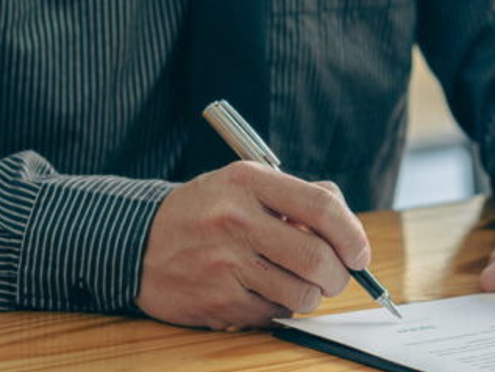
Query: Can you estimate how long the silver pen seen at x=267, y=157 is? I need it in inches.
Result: ~5.4 inches
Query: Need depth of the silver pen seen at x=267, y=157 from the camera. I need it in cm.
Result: ~107.2 centimeters
